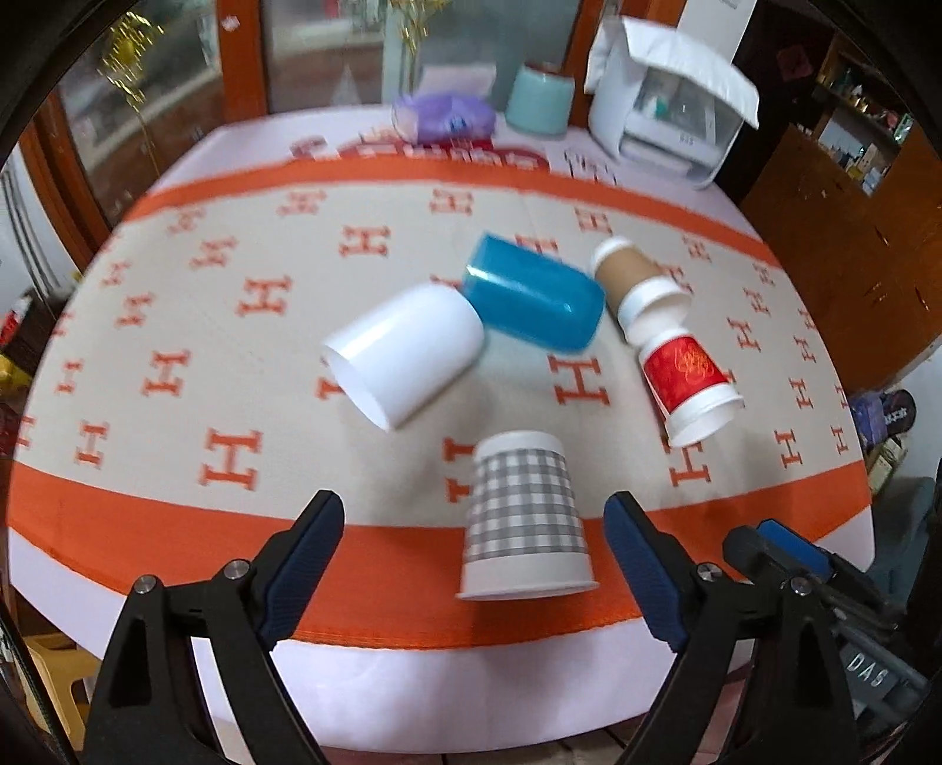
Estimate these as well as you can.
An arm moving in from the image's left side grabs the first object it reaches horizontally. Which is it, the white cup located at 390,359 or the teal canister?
the white cup
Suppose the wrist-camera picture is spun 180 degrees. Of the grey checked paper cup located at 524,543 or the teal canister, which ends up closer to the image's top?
the grey checked paper cup
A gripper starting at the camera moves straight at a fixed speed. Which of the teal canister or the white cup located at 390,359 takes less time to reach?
the white cup
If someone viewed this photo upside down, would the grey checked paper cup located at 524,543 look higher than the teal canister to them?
yes
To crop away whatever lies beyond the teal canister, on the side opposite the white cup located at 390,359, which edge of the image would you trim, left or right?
right
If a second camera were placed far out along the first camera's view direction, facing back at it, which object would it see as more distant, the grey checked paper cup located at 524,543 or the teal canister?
the grey checked paper cup
